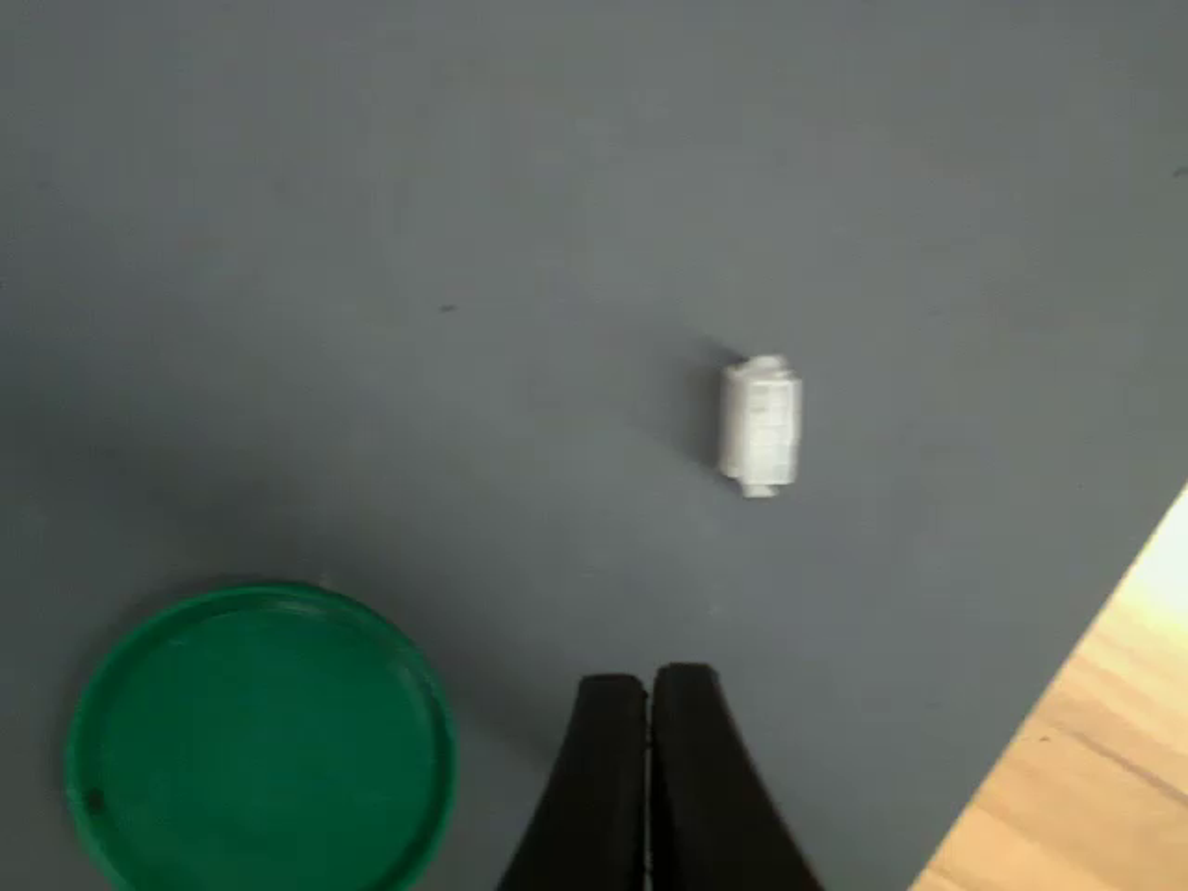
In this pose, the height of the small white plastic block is 0.02 m.
